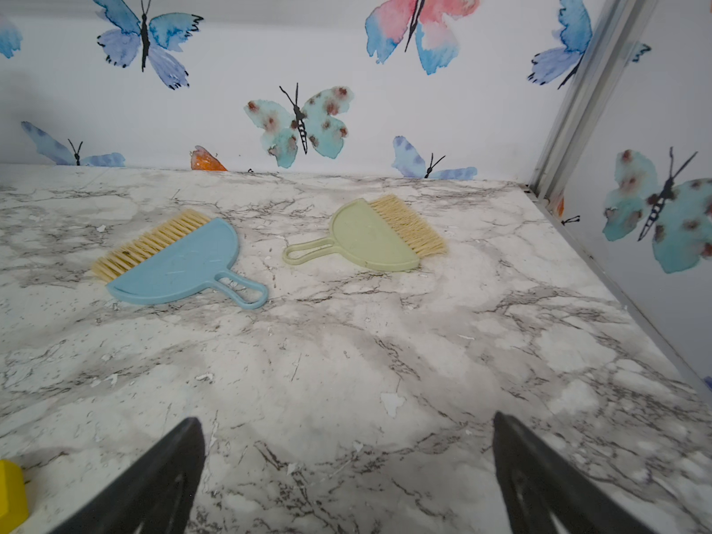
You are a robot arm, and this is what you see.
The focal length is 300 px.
How far is the surface at 483,364 from where the picture was taken? Answer in a sentence.
Looking through the camera, the surface at 483,364 is about 22.4 centimetres away.

Please tell me the depth of the surface at 275,54 as seen from the camera. Answer in a sentence.
The z-distance from the camera to the surface at 275,54 is 37.4 centimetres.

How far into the scene is the surface at 194,235, counting from the camera? Answer in a sentence.
The z-distance from the camera to the surface at 194,235 is 29.7 centimetres.

Give me the direct distance from the surface at 275,54 to the surface at 631,33. Answer in a sentence.
The surface at 275,54 and the surface at 631,33 are 41.1 centimetres apart.

Which object has the greater depth, the surface at 54,418 or the surface at 483,164? Answer in a sentence.
For the surface at 54,418 versus the surface at 483,164, the deeper object is the surface at 483,164.

which of the surface at 422,486 and the surface at 631,33 does the camera see from farther away
Answer in a sentence.
Of the surface at 422,486 and the surface at 631,33, the one sitting further away is the surface at 631,33.

how far between the surface at 422,486 and the surface at 54,418
Answer in a sentence.
The real-world distance between the surface at 422,486 and the surface at 54,418 is approximately 22.1 centimetres.

